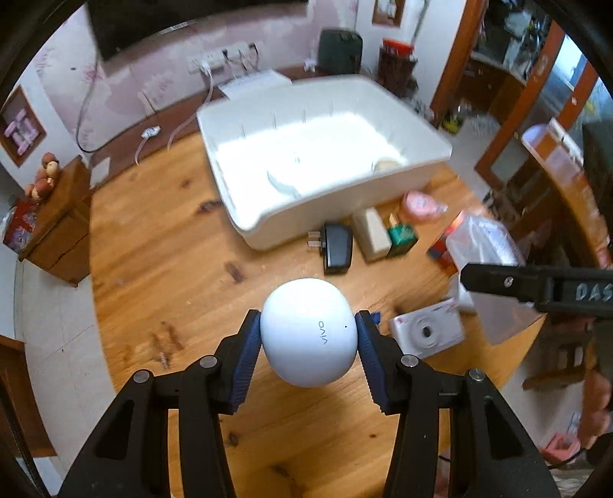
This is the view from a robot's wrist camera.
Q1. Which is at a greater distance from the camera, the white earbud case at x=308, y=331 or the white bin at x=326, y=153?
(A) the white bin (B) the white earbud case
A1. A

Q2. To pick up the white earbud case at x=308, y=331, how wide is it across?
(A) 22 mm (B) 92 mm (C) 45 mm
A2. C

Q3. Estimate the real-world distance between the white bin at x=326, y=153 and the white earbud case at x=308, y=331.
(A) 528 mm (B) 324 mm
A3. B

